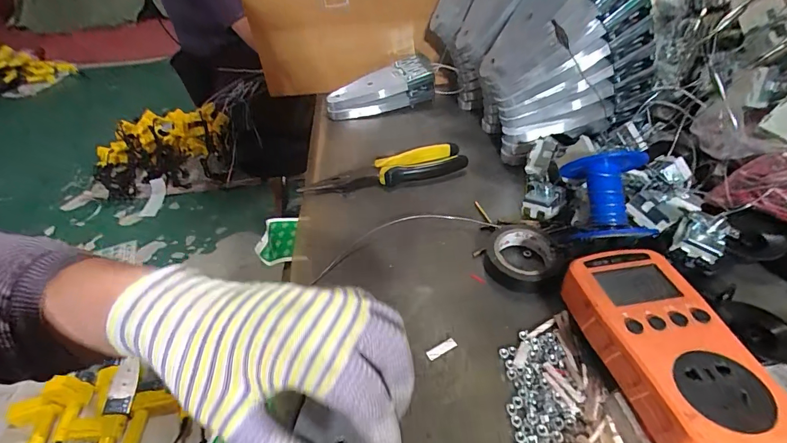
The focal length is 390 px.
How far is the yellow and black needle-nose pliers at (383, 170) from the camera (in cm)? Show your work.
Edges: (298, 189), (466, 156)
Actual size across the line of sight: about 19.9 cm
Apparent size = sqrt((466 - 298)^2 + (189 - 156)^2) = 171 px
Distance from the camera = focal length * actual size / apparent size = 390 * 19.9 / 171 = 45.4 cm
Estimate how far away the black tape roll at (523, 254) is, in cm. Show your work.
Edges: (483, 260), (563, 260)
Actual size across the line of sight: about 7.0 cm
Apparent size = 563 - 483 = 80 px
Distance from the camera = focal length * actual size / apparent size = 390 * 7.0 / 80 = 34.1 cm
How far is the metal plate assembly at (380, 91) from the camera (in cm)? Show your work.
Edges: (326, 111), (435, 71)
Actual size across the line of sight: about 17.7 cm
Apparent size = sqrt((435 - 326)^2 + (111 - 71)^2) = 116 px
Distance from the camera = focal length * actual size / apparent size = 390 * 17.7 / 116 = 59.5 cm
